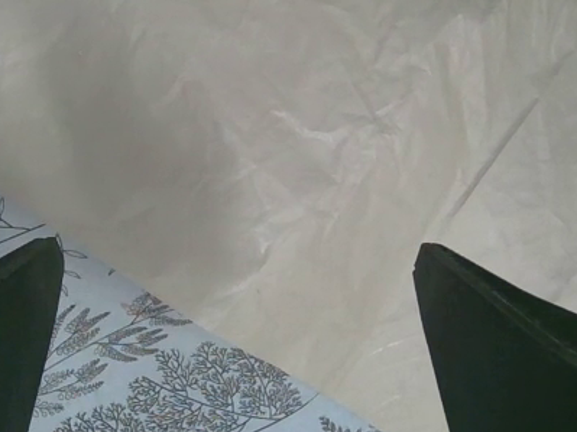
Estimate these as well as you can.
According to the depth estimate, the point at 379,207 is 28.2 centimeters from the camera.
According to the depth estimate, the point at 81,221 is 24.0 centimeters from the camera.
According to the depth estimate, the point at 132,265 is 24.9 centimeters from the camera.
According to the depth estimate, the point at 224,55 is 24.7 centimeters from the camera.
